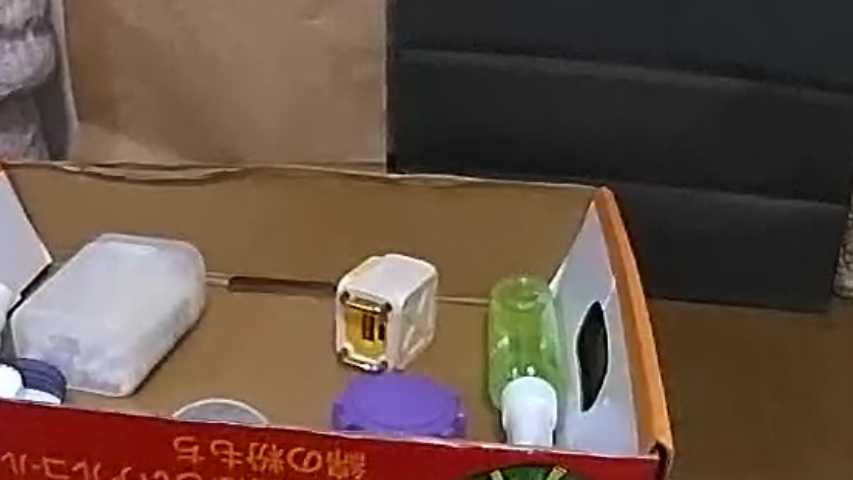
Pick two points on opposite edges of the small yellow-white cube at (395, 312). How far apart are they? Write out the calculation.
Real span: about 4.7 cm
Endpoints: (335, 312), (437, 312)
Span in pixels = 437 - 335 = 102 px
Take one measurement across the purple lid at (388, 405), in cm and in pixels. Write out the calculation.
Real span: about 5.2 cm
Endpoints: (332, 405), (463, 405)
Span in pixels = 463 - 332 = 131 px
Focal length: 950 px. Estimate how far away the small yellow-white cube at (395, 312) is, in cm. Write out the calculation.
Depth = focal length * real span / span in pixels = 950 * 4.7 / 102 = 43.8 cm
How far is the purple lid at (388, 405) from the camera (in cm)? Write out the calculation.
Depth = focal length * real span / span in pixels = 950 * 5.2 / 131 = 37.7 cm
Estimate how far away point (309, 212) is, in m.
0.477
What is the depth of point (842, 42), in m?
0.408
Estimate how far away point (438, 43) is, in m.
0.454
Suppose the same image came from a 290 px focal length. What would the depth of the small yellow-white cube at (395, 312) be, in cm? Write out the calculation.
Depth = focal length * real span / span in pixels = 290 * 4.7 / 102 = 13.4 cm
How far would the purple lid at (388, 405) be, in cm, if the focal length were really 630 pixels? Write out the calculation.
Depth = focal length * real span / span in pixels = 630 * 5.2 / 131 = 25.0 cm
